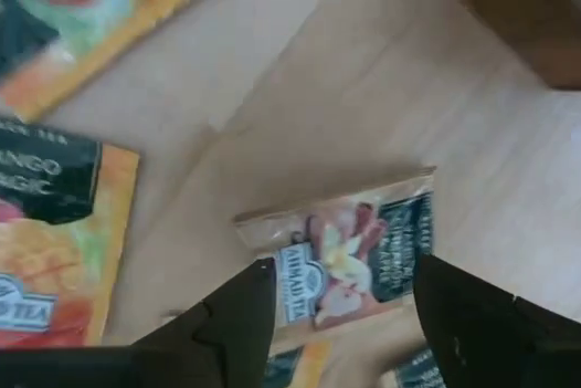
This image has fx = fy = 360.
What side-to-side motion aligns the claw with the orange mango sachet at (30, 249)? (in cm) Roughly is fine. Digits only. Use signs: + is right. -10
